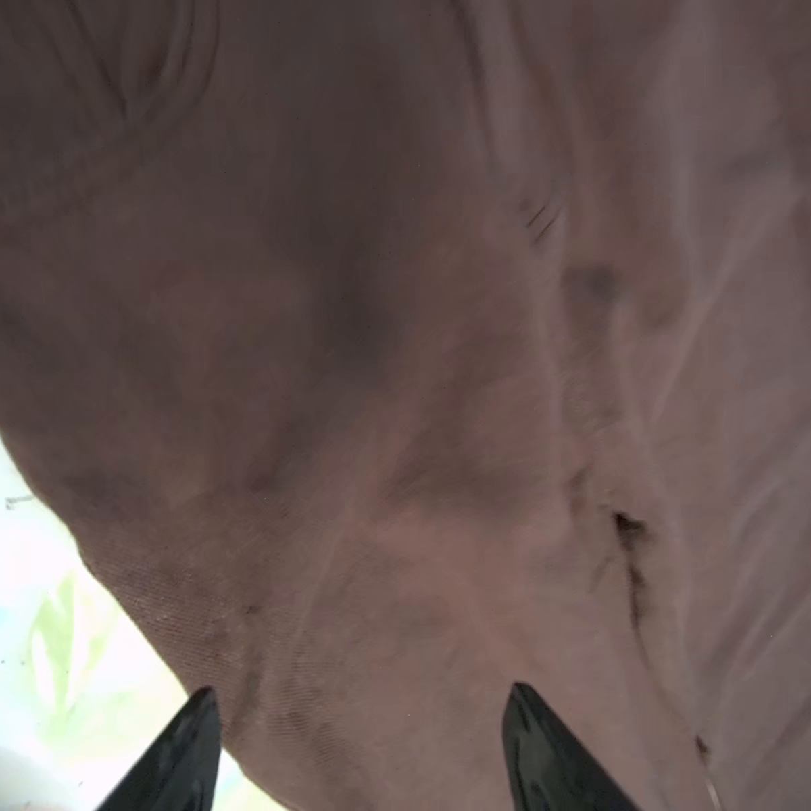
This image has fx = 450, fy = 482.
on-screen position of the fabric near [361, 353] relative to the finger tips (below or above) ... above
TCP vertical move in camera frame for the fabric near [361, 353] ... up
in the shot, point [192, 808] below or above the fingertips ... below
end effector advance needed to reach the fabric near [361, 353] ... 9 cm
